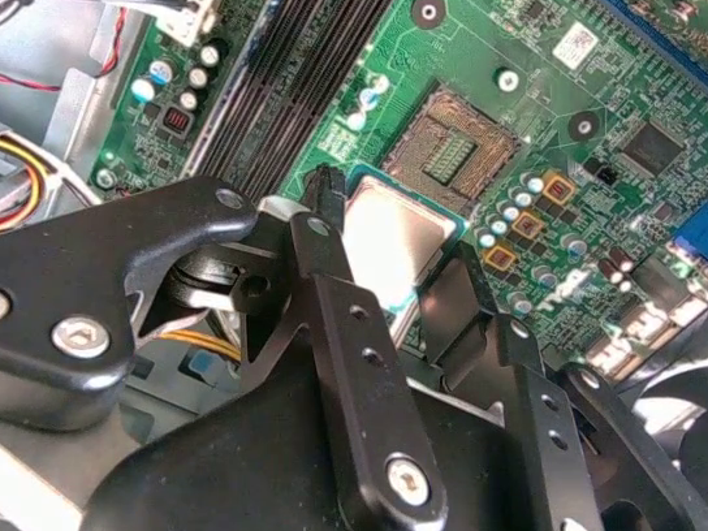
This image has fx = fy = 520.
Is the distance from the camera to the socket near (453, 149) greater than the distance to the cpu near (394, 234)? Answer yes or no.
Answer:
Yes.
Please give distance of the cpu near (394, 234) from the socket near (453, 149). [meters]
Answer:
0.067 metres.
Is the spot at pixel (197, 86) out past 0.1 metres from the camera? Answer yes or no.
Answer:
Yes.
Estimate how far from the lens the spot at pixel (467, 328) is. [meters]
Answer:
0.133 metres.
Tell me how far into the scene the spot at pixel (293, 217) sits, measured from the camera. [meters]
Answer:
0.114 metres.
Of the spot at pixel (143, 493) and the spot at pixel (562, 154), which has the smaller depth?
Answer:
The spot at pixel (143, 493).
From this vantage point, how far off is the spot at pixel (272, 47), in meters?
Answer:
0.178 metres.
